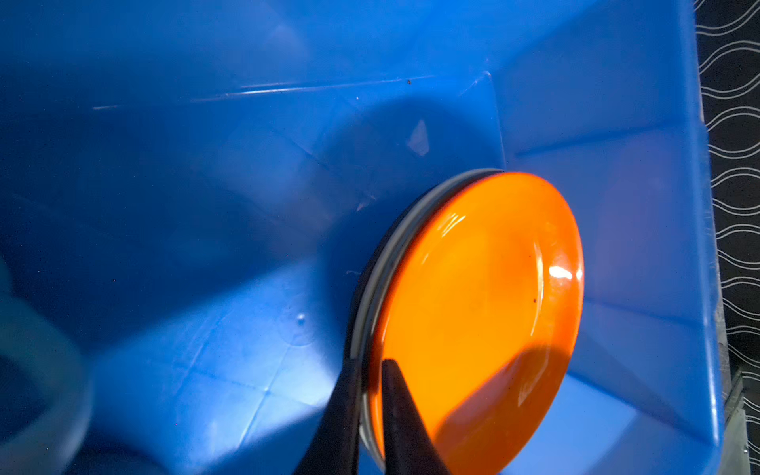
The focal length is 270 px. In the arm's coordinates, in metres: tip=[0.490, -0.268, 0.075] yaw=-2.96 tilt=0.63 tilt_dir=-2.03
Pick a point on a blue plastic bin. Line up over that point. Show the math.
Blue plastic bin: at (223, 141)
Going straight down, the gripper lands at: (368, 373)
Error right in the image ≈ -0.051 m
Error up in the image ≈ 0.087 m
Image right, in the arm's axes = (cos(yaw), sin(yaw)) = (cos(-2.96), sin(-2.96)) = (-0.984, -0.181)
Image up, in the arm's axes = (-sin(yaw), cos(yaw)) = (0.181, -0.984)
Move = error right × image right + error up × image up = -0.051 × (-0.984, -0.181) + 0.087 × (0.181, -0.984) = (0.066, -0.076) m
New position = tip + move = (0.490, -0.268) + (0.066, -0.076) = (0.556, -0.344) m
Distance to move = √(0.066² + (-0.076)²) = 0.101 m
Lined up before the move (within 0.02 m)? 0.101 ≥ 0.02, so no
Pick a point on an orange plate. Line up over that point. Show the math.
Orange plate: at (479, 322)
Going straight down, the gripper lands at: (368, 373)
Error right in the image ≈ 0.078 m
Error up in the image ≈ 0.000 m
Image right, in the arm's axes = (cos(yaw), sin(yaw)) = (cos(-2.96), sin(-2.96)) = (-0.984, -0.181)
Image up, in the arm's axes = (-sin(yaw), cos(yaw)) = (0.181, -0.984)
Move = error right × image right + error up × image up = 0.078 × (-0.984, -0.181) + 0.000 × (0.181, -0.984) = (-0.077, -0.014) m
New position = tip + move = (0.490, -0.268) + (-0.077, -0.014) = (0.413, -0.282) m
Distance to move = √((-0.077)² + (-0.014)²) = 0.078 m
Lined up before the move (within 0.02 m)? 0.078 ≥ 0.02, so no
